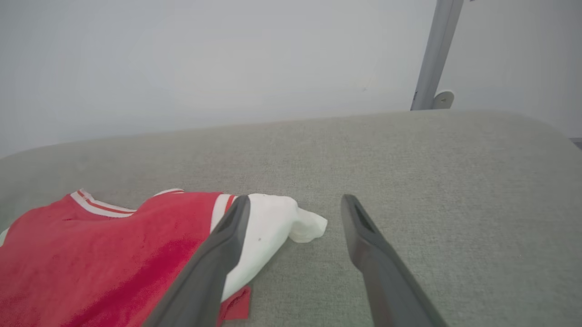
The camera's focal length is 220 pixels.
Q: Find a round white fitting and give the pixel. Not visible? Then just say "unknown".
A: <444, 97>
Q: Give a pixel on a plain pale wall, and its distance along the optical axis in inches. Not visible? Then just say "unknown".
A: <182, 68>, 17.9 in
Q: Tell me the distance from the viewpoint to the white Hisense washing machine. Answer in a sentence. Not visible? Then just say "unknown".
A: unknown
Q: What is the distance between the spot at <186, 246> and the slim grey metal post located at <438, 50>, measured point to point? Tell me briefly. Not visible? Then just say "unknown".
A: Just about 21.5 in.
